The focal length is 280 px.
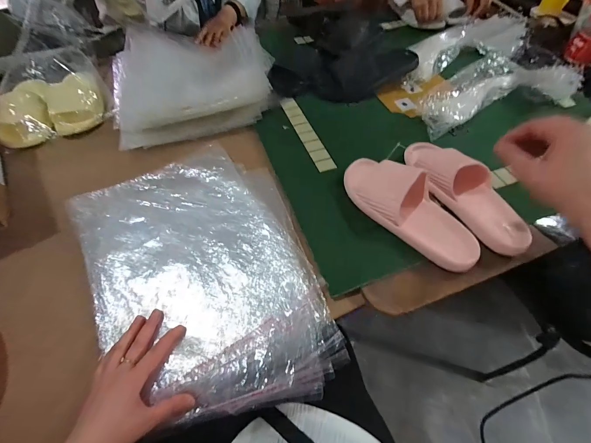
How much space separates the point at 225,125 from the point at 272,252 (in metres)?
0.343

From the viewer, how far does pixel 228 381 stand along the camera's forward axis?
1.234ft

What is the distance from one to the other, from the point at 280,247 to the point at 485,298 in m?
0.996

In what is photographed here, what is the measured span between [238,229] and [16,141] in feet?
1.794

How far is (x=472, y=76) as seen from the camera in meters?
0.682

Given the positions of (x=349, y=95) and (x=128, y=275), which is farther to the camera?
(x=349, y=95)

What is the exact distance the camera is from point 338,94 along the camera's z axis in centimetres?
68.9

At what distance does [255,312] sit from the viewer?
41.8cm

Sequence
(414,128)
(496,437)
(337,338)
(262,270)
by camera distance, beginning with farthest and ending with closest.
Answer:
(496,437) → (414,128) → (262,270) → (337,338)

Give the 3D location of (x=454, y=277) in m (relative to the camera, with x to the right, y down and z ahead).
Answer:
(0.253, 0.089, 0.442)

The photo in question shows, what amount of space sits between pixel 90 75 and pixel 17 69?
6.34 inches

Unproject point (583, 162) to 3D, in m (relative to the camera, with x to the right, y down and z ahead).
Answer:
(0.271, -0.055, 0.261)

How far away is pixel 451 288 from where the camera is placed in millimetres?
433

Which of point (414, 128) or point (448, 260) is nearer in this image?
point (448, 260)

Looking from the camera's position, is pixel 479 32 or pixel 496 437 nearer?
pixel 479 32

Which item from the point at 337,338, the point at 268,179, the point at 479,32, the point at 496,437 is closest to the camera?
the point at 337,338

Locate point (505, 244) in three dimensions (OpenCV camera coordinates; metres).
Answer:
(0.346, 0.038, 0.458)

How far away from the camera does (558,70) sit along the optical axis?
0.713m

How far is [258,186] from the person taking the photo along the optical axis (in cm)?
55.0

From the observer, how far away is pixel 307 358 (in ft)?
1.277

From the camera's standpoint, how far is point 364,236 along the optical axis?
1.586 feet

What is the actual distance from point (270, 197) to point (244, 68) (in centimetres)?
32.9

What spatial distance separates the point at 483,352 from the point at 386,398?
39.6 centimetres
